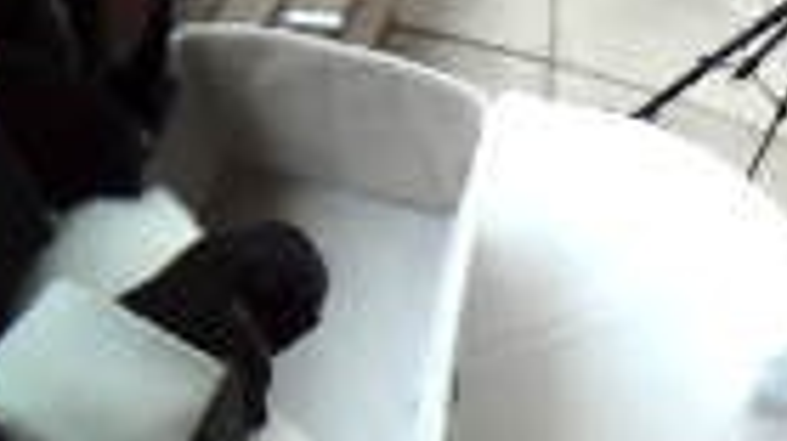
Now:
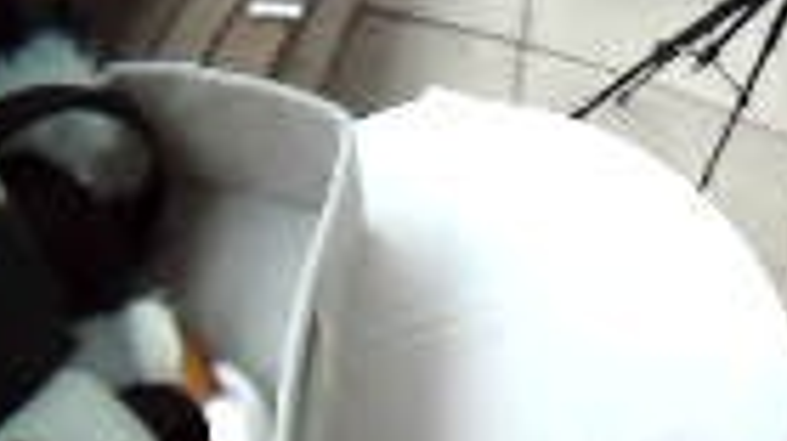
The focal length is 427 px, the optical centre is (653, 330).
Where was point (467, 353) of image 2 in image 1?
[574, 353]
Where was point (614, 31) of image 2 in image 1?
[640, 49]
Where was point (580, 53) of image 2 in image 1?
[610, 71]
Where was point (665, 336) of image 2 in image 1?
[754, 335]
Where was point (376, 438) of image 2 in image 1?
out of view
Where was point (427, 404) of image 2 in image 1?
[537, 406]
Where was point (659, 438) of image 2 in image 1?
[757, 435]
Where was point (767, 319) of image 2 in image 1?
out of view
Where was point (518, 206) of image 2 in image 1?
[610, 208]
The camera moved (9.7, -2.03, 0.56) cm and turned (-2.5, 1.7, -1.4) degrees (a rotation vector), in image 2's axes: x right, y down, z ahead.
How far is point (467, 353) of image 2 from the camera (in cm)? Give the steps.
Same point in image 1: (574, 353)
Lens distortion: too large to triangulate
Depth ≈ 41.0 cm
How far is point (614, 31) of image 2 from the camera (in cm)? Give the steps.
Same point in image 1: (640, 49)
Lens distortion: too large to triangulate
Depth ≈ 166.2 cm
